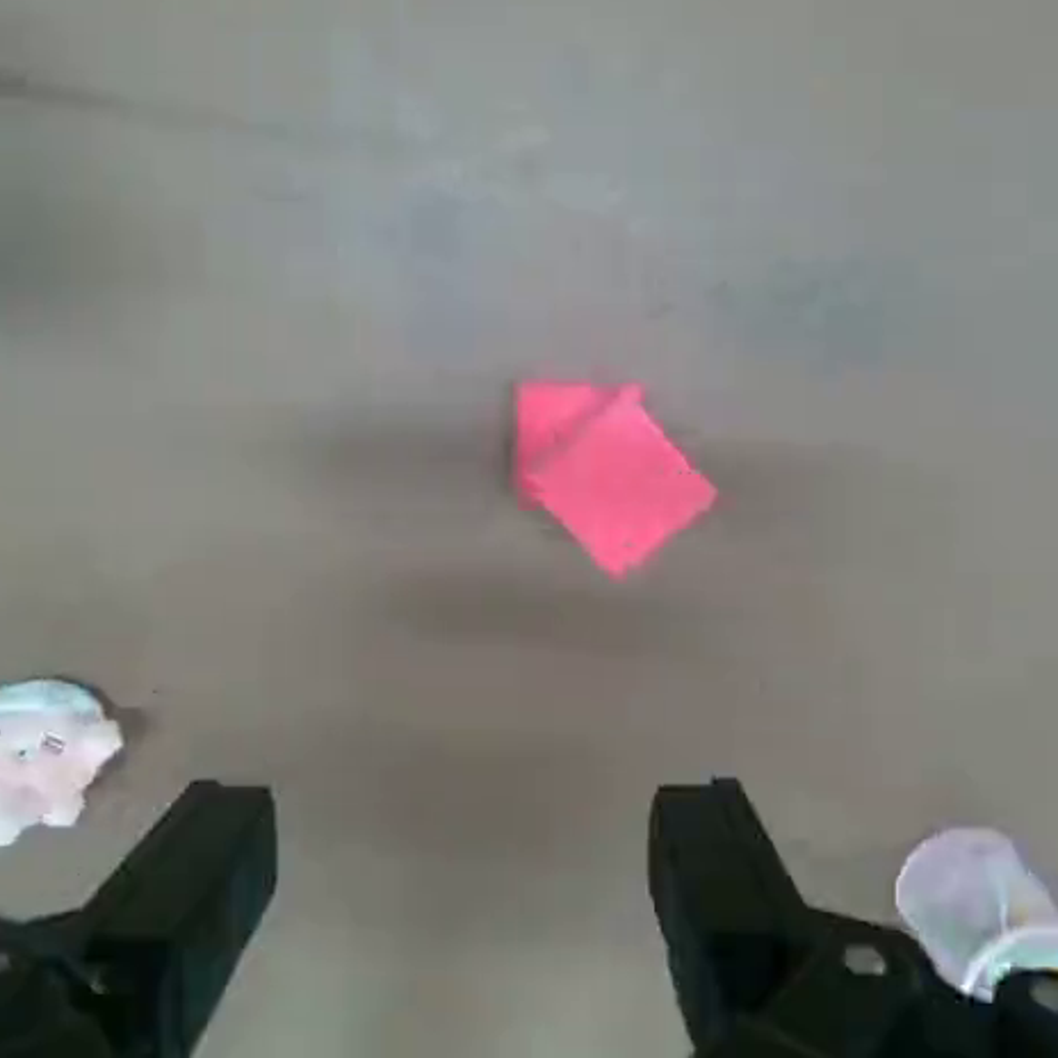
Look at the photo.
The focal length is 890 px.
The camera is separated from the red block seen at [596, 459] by 38 centimetres.
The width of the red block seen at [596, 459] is 6 centimetres.
